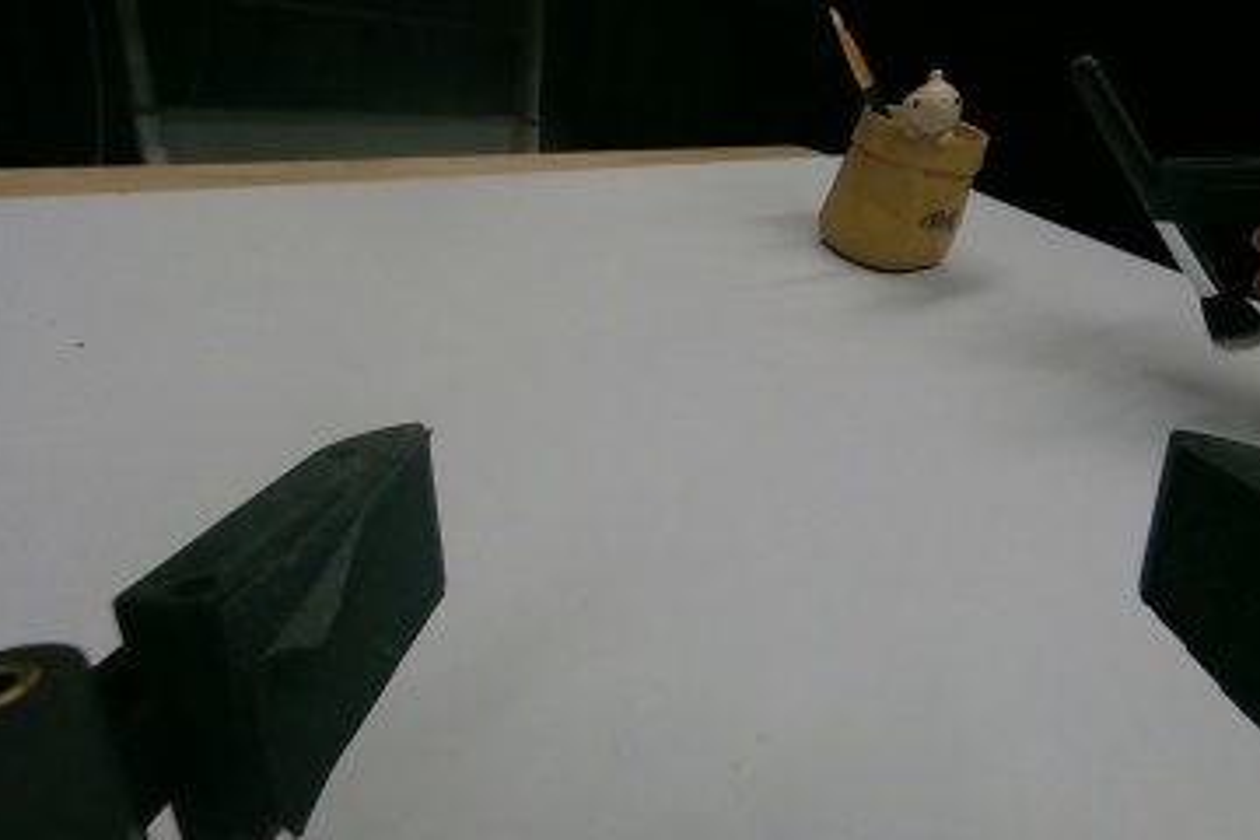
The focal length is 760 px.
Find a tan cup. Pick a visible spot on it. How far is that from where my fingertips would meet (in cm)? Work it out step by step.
Where the fingertips would meet: at (780, 471), depth ≈ 11.4 cm
Tan cup: at (901, 183), depth ≈ 41.2 cm
Ahead = object depth − fingertip depth = 41.2 − 11.4 = 29.8 cm
Right of the fingertips ≈ 9.1 cm
Down from the fingertips ≈ -13.7 cm
Total distance = √(ahead² + right² + down²) = √(29.8² + 9.1² + (-13.7)²) = 34.0 cm
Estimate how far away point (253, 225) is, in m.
0.34
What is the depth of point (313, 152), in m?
1.57
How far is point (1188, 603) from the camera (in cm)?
8.4
